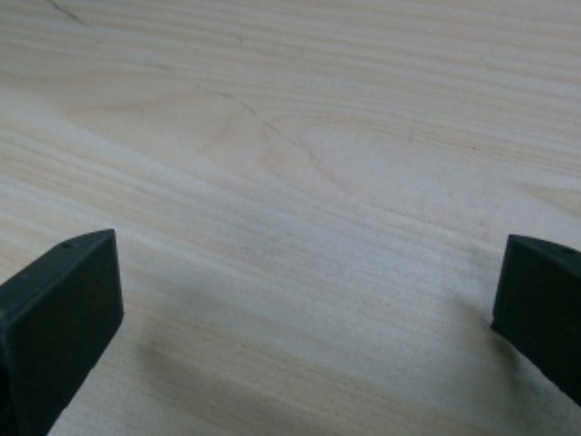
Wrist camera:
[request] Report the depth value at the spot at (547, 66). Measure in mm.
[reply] 180 mm
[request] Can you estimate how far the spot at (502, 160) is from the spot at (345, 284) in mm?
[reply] 81 mm
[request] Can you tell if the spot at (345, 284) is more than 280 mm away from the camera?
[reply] no
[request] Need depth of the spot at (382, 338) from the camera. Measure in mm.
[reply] 129 mm
